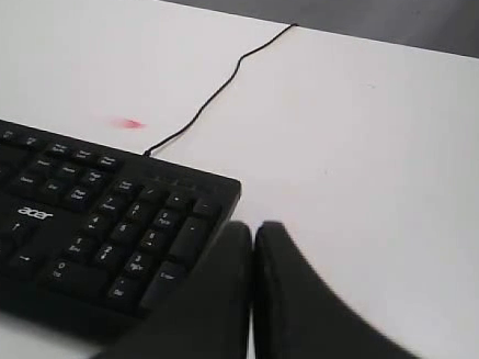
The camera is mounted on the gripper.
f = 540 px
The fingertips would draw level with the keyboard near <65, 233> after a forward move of 20 centimeters.
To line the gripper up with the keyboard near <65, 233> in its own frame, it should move 11 centimeters left and 10 centimeters down.
